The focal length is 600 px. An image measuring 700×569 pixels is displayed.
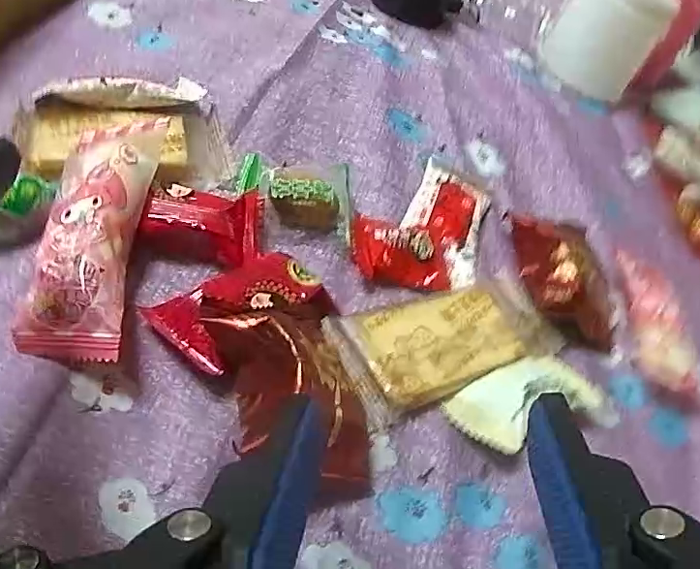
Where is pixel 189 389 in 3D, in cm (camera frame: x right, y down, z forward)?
(-5.1, 3.3, 18.2)

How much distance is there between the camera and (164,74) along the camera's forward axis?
0.277 metres

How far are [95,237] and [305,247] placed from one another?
0.090 meters

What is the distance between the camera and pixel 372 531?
17.1 centimetres

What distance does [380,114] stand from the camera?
12.01 inches

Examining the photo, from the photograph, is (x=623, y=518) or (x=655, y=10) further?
(x=655, y=10)

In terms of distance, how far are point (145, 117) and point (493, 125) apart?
20.2cm

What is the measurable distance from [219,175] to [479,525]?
0.552ft

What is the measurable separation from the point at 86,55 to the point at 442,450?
248 mm

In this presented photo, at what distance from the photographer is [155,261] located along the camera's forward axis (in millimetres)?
208

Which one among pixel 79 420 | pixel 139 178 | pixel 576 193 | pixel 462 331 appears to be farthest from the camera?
pixel 576 193

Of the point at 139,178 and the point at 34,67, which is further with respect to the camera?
the point at 34,67

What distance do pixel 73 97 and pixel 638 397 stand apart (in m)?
0.276

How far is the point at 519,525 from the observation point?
18.4cm

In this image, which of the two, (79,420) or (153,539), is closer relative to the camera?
(153,539)

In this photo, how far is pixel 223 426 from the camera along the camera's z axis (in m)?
0.178

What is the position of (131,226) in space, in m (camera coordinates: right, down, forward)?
(-0.075, -0.019, 0.192)

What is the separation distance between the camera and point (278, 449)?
0.329ft

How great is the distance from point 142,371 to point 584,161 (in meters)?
0.288

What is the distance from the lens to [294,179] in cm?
23.3

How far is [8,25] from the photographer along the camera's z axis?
24.7 centimetres

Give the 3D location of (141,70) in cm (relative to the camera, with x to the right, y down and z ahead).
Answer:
(-10.7, -10.5, 27.3)

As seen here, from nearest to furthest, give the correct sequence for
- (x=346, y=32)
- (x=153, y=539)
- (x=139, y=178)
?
(x=153, y=539) → (x=139, y=178) → (x=346, y=32)
